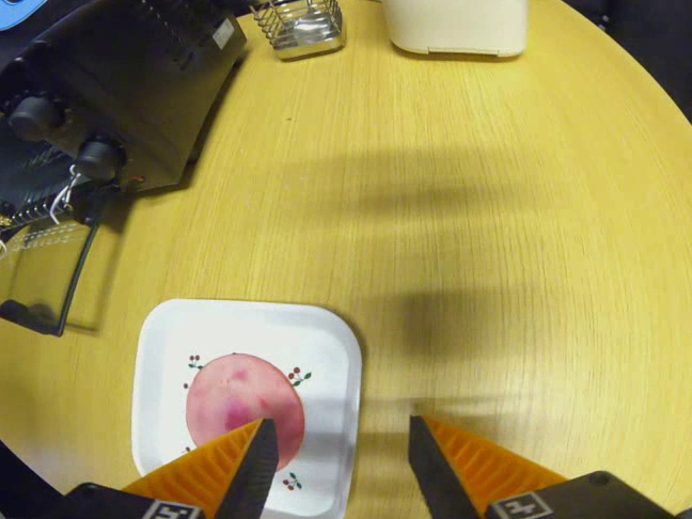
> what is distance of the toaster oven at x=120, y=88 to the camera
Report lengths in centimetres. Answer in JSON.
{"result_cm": 17.2}
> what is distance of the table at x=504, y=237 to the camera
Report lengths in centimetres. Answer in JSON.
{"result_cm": 18.8}
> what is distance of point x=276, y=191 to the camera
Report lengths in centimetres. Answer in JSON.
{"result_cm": 24.8}
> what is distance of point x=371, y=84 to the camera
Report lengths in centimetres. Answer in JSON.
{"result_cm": 26.3}
